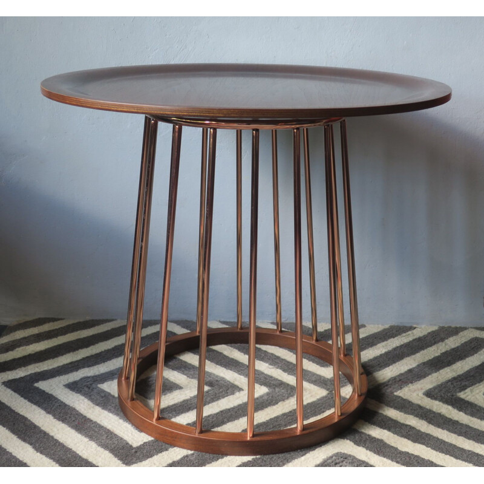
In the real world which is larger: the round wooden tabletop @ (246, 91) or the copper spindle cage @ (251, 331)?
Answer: It'd be the round wooden tabletop.
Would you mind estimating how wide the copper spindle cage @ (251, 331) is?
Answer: roughly 1.1 ft
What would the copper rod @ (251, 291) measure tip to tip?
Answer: Around 1.4 ft long.
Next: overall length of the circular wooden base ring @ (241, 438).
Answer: It comes to about 1.2 ft.
